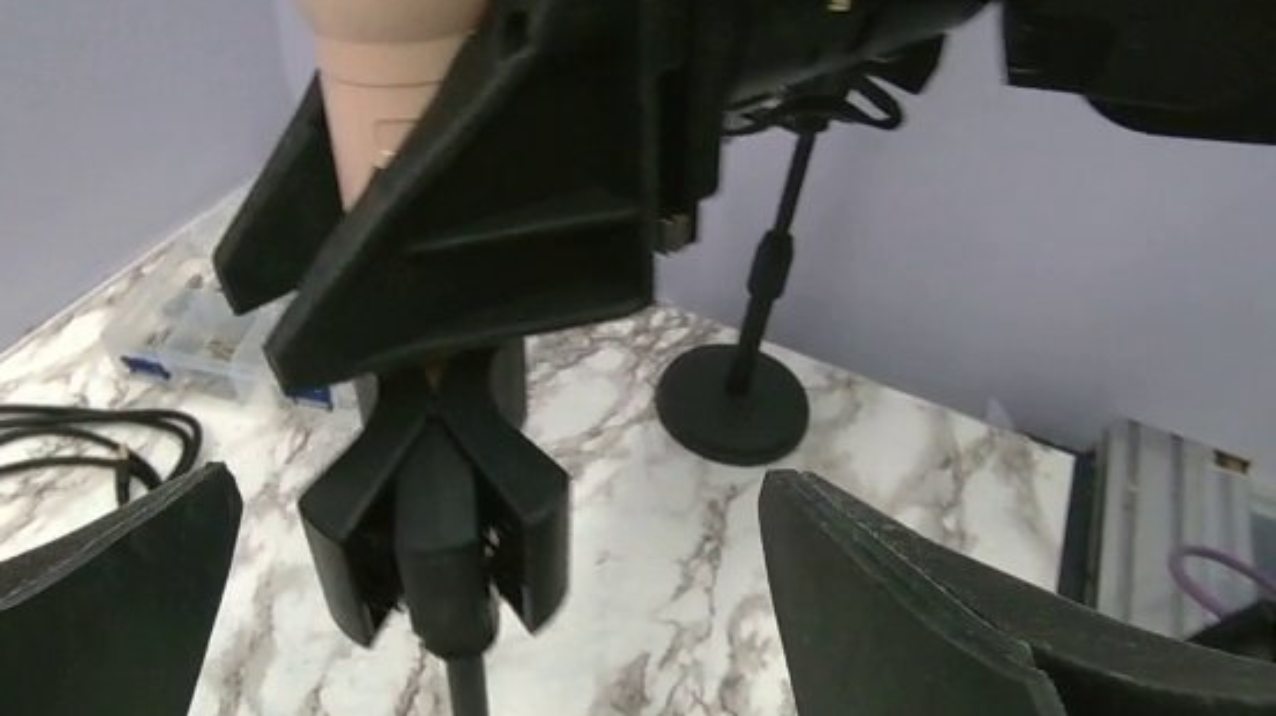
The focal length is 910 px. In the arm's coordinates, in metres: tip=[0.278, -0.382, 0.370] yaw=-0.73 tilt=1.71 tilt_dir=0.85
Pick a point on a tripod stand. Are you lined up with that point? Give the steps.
Tripod stand: pixel (435, 520)
Going straight down, the gripper lands: below the picture
Gap right in the picture ≈ -0.013 m
Gap up in the picture ≈ 0.014 m
Picture right, in the arm's axes = (cos(yaw), sin(yaw)) = (cos(-0.73), sin(-0.73)) = (0.745, -0.667)
Picture up, in the arm's axes = (-sin(yaw), cos(yaw)) = (0.667, 0.745)
Move = gap right × picture right + gap up × picture up = -0.013 × (0.745, -0.667) + 0.014 × (0.667, 0.745) = (0.000, 0.019) m
New position = tip + move = (0.278, -0.382) + (0.000, 0.019) = (0.278, -0.363) m
Distance to move = √(0.000² + 0.019²) = 0.019 m
Lined up (within 0.02 m)? 0.019 < 0.02, so yes
